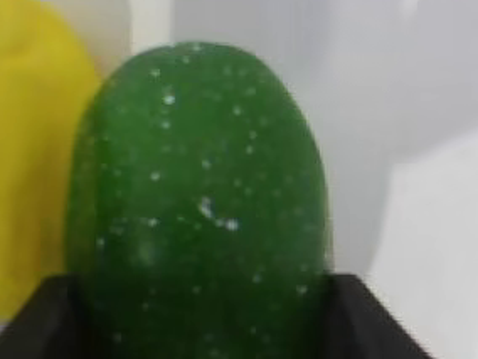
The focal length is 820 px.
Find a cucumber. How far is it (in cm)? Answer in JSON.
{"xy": [196, 231], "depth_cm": 10.6}
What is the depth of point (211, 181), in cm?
10.6
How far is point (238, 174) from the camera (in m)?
0.107
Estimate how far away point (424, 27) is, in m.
0.119
